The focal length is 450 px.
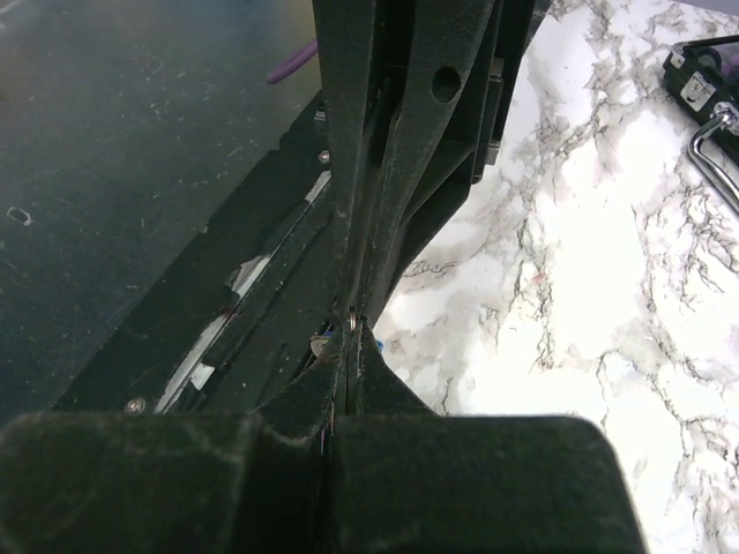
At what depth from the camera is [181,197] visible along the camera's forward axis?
0.363 m

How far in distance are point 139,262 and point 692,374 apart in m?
0.392

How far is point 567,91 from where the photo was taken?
449mm

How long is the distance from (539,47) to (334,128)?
17.63 inches

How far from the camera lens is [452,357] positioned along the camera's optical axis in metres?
0.301

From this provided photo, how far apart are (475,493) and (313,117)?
423 millimetres

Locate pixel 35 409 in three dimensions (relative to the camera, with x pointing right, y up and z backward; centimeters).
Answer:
(-20.6, -7.9, -27.4)

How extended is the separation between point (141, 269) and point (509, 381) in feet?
0.884

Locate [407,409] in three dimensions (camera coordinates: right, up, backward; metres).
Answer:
(0.006, -0.024, -0.083)

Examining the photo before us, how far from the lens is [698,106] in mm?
414

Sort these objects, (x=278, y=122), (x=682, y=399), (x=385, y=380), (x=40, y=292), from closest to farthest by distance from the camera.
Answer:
1. (x=385, y=380)
2. (x=682, y=399)
3. (x=40, y=292)
4. (x=278, y=122)

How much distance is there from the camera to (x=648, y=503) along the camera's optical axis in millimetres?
258

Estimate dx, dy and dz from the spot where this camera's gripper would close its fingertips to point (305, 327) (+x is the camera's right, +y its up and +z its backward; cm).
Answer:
(-4.0, -1.3, -16.2)

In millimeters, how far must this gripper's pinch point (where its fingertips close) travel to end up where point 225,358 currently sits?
176

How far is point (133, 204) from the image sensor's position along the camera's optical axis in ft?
1.177

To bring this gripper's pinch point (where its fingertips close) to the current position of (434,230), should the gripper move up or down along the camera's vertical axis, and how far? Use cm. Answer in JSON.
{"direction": "up", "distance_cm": 3.9}

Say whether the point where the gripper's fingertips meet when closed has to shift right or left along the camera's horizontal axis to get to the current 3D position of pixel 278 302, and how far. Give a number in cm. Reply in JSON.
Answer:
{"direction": "left", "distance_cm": 6.0}

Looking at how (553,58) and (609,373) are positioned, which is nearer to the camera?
(609,373)

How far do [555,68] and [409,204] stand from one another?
0.410 m

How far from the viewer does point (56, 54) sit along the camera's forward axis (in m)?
0.460

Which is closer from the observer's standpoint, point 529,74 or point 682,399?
point 682,399

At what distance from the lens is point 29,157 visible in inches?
15.11

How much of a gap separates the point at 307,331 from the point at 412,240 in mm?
156

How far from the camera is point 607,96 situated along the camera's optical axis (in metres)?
0.447

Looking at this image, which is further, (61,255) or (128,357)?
(61,255)

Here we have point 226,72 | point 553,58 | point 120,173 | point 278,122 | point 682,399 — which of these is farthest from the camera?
point 553,58

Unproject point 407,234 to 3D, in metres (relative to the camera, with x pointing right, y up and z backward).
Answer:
(0.013, 0.017, -0.173)
